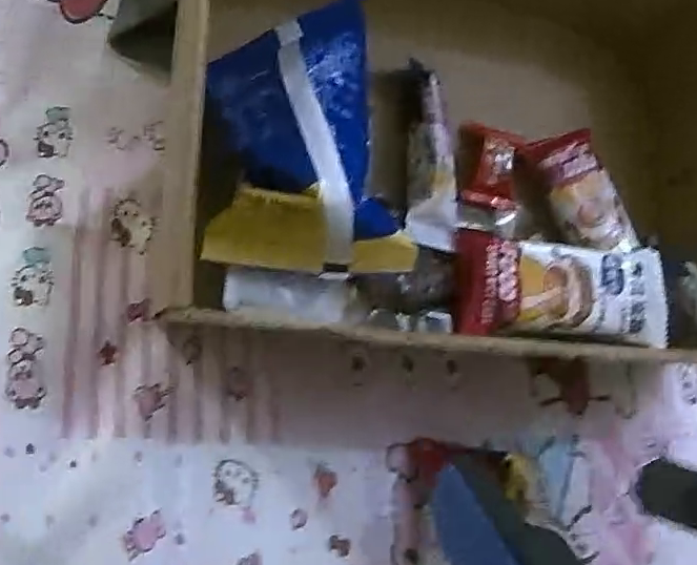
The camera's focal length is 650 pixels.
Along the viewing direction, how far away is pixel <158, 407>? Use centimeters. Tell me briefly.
Pixel <158, 407> has a depth from the camera of 22.4 cm.
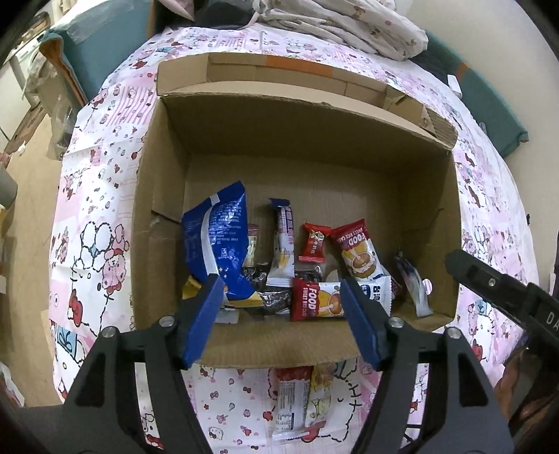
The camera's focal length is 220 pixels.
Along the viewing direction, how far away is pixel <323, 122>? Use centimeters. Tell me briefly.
Pixel <323, 122> has a depth from the camera of 16.0 cm.
